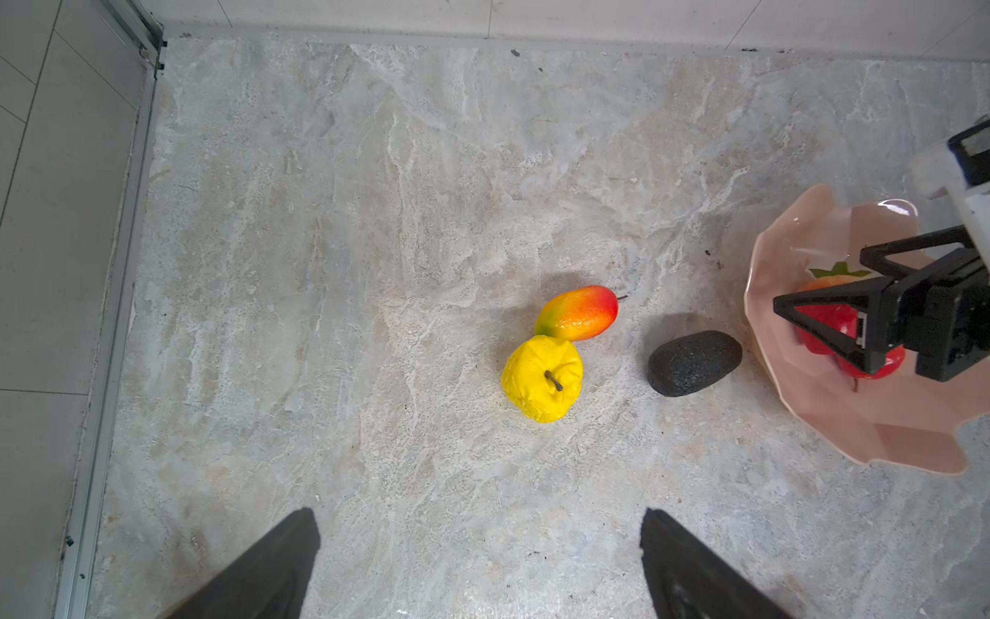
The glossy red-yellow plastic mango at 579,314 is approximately 4.2 cm in width.
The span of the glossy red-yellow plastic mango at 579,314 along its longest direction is 7.8 cm.
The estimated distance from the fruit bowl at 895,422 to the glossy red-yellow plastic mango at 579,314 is 32.9 cm.
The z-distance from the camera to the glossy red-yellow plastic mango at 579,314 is 31.0 cm.
